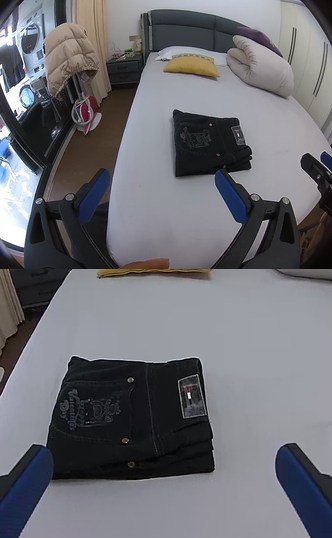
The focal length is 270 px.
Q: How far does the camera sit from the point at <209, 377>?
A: 0.527 meters
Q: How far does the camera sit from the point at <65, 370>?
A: 0.561 meters
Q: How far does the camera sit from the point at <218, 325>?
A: 0.663 meters
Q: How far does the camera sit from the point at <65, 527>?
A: 0.325 meters
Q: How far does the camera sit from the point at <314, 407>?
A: 0.458 meters
